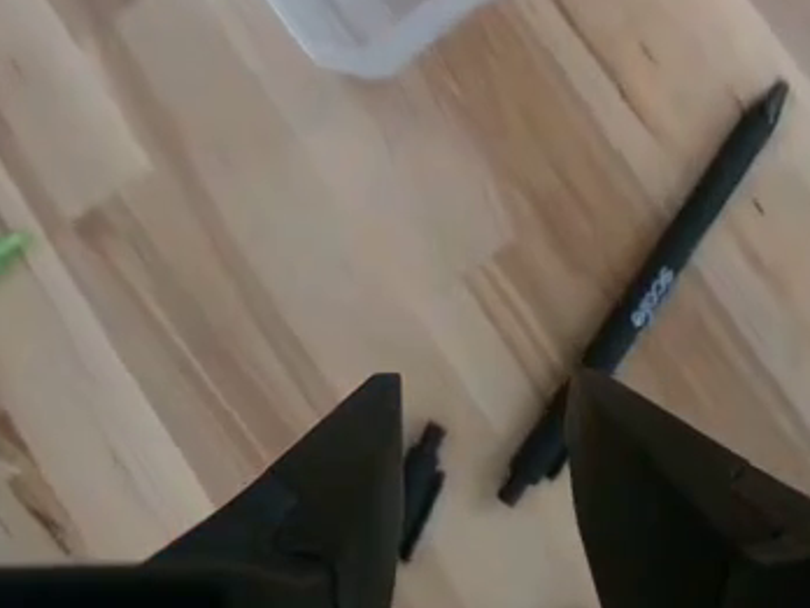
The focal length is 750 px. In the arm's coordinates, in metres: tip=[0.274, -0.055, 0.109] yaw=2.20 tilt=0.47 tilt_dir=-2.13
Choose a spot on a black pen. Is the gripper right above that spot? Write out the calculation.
Black pen: at (538, 460)
Going straight down, the gripper lands at: (519, 361)
Gap right in the image ≈ 0.005 m
Gap up in the image ≈ -0.029 m
Image right, in the arm's axes = (cos(yaw), sin(yaw)) = (cos(2.20), sin(2.20)) = (-0.589, 0.808)
Image up, in the arm's axes = (-sin(yaw), cos(yaw)) = (-0.808, -0.589)
Move = gap right * image right + gap up * image up = 0.005 * (-0.589, 0.808) + (-0.029) * (-0.808, -0.589) = (0.020, 0.021) m
Goal = tip + move = (0.274, -0.055) + (0.020, 0.021) = (0.294, -0.034) m
Distance to move = sqrt(0.020^2 + 0.021^2) = 0.029 m
Lined up (within 0.02 m)? 0.029 >= 0.02, so no
